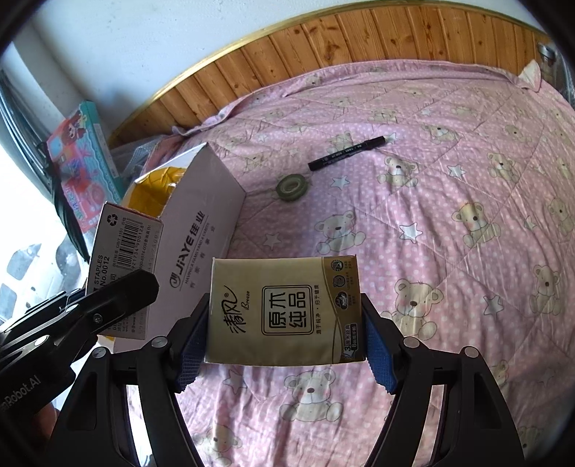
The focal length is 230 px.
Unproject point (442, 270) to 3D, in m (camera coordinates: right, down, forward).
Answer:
(0.159, 0.037, 0.189)

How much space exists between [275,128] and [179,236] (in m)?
0.352

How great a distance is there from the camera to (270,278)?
10.2 cm

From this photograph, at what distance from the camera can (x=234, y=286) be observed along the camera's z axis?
0.330 ft

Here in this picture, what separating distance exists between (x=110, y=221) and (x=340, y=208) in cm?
25.6

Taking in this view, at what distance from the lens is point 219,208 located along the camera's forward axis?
31.3 centimetres

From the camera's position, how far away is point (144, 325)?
0.101m

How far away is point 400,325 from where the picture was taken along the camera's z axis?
0.180m

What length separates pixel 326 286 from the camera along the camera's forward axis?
9.9 cm

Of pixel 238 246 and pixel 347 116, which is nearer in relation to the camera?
pixel 238 246

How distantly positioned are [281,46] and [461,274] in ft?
2.077

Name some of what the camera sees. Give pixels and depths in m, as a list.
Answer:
- tissue pack [286, 309]: 0.094 m

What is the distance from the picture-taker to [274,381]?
0.196m

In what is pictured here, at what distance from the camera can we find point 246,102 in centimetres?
59.8

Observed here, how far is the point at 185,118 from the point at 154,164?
8.07 inches

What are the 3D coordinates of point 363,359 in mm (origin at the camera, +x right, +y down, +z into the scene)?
(34, 56, 86)

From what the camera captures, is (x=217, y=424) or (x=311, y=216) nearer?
(x=217, y=424)
